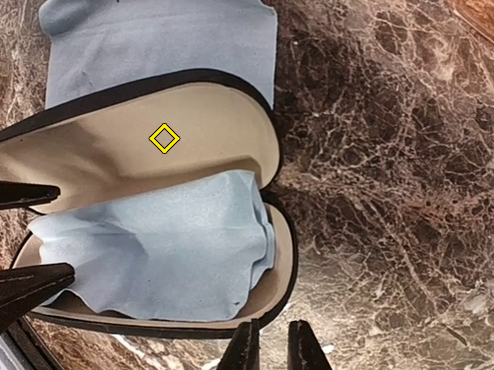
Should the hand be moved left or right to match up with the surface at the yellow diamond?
Left.
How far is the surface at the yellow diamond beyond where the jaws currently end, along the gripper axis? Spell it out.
Six centimetres.
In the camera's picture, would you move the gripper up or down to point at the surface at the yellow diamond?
Up.
